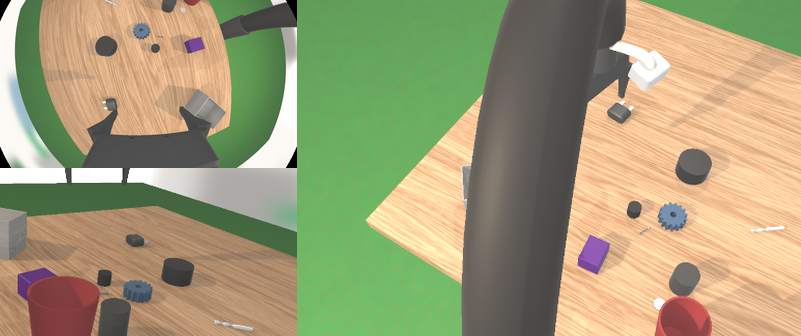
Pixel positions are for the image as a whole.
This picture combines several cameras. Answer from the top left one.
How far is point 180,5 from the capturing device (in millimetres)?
248

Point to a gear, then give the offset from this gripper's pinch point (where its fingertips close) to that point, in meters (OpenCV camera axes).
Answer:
[140,28], offset (-0.024, -0.203, 0.095)

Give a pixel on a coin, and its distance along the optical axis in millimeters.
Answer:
[182,10], 250 millimeters

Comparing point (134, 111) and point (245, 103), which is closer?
point (134, 111)

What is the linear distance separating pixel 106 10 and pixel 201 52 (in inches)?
13.76

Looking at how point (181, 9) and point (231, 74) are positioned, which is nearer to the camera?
point (181, 9)

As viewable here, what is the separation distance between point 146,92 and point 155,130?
15.3 centimetres

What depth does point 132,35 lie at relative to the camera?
27.7 centimetres

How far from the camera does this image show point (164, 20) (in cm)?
26.3

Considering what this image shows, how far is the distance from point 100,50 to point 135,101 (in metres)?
0.191

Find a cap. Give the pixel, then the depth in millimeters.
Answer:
[155,48], 263 millimeters

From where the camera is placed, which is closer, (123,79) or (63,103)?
(123,79)

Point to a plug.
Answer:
[110,104]

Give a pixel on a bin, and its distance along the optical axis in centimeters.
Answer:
(207, 110), 32.0 centimeters

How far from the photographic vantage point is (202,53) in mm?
281

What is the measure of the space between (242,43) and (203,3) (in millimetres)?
1502

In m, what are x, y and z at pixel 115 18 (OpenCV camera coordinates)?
(-0.106, -0.212, 0.264)

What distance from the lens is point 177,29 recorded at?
0.269m

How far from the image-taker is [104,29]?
272mm

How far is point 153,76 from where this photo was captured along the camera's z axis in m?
0.302

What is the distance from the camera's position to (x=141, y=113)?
33.0 cm

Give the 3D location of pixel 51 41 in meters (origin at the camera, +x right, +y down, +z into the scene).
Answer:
(-0.446, -0.194, 0.277)

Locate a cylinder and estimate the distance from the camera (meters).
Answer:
[106, 46], 0.253 meters
